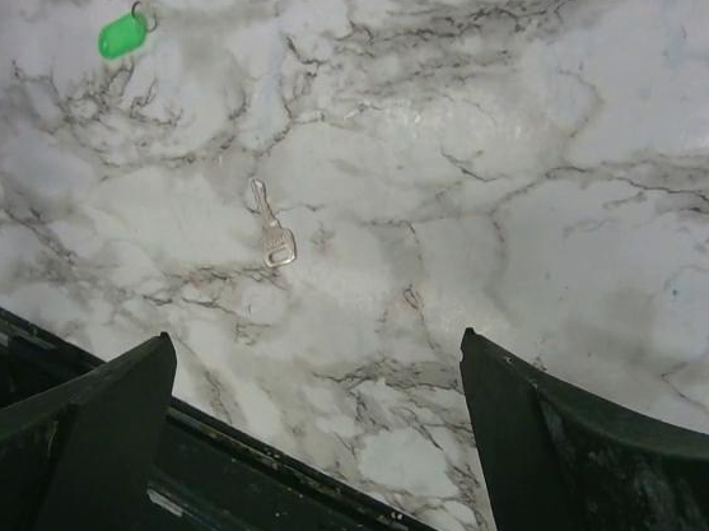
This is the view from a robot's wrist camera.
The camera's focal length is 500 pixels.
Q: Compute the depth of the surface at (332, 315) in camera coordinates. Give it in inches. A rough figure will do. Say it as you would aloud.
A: Eleven inches.
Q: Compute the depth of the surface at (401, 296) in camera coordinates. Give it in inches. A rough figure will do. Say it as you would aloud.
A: Ten inches.
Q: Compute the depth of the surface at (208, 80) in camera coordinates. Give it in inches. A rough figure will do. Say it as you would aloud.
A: Twelve inches.
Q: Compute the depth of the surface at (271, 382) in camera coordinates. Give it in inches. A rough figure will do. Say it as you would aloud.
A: Twelve inches.
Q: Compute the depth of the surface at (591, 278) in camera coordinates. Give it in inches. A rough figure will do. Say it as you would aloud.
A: Nine inches.
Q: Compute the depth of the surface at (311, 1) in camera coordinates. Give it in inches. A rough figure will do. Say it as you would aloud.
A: Eleven inches.
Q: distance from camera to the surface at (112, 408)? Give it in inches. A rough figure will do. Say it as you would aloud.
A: Four inches.
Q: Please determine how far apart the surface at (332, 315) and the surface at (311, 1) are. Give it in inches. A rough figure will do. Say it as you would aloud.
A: Seven inches.
